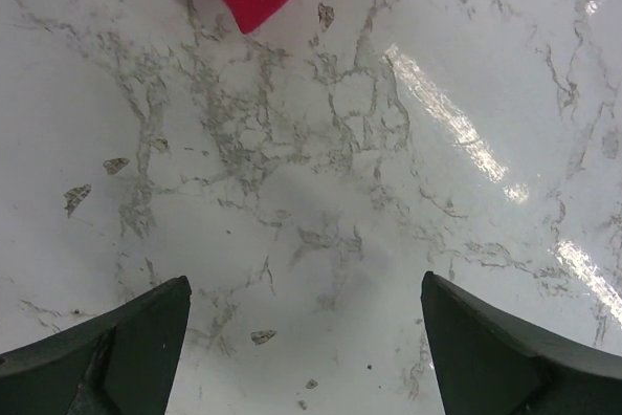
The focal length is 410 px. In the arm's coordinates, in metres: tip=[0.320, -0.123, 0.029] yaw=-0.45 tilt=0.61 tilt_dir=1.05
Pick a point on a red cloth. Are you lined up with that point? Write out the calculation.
Red cloth: pixel (252, 2)
Spot straight below the gripper: (302, 267)
Gap right in the picture: about -0.016 m
Gap up in the picture: about 0.092 m
Picture right, in the arm's axes = (cos(yaw), sin(yaw)) = (cos(-0.45), sin(-0.45)) = (0.900, -0.435)
Picture up, in the arm's axes = (-sin(yaw), cos(yaw)) = (0.435, 0.900)
Move = gap right * picture right + gap up * picture up = -0.016 * (0.900, -0.435) + 0.092 * (0.435, 0.900) = (0.026, 0.090) m
Goal = tip + move = (0.320, -0.123) + (0.026, 0.090) = (0.346, -0.033) m
Length of the move = sqrt(0.026^2 + 0.090^2) = 0.094 m
Lined up (within 0.02 m)? 0.094 >= 0.02, so no
